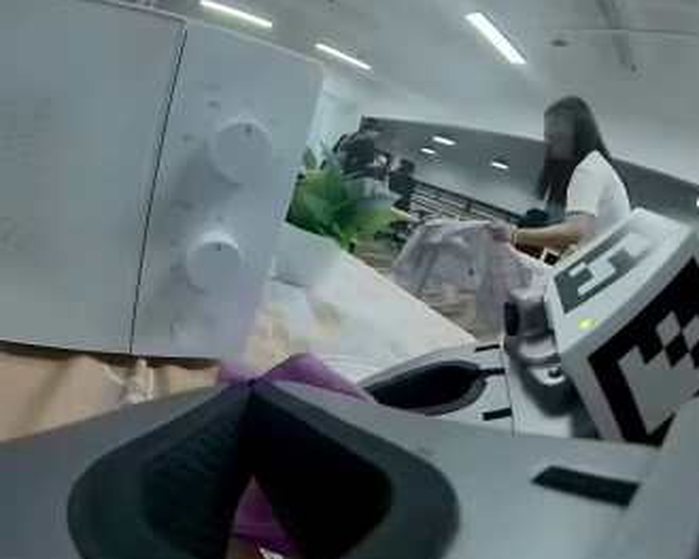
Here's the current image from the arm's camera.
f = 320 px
farther target (the spot at 66,436, the spot at 113,264):
The spot at 113,264.
distance between the spot at 457,15 and the spot at 162,258:
493.8 cm.
the spot at 11,305 z distance from camera:
14.4 cm.
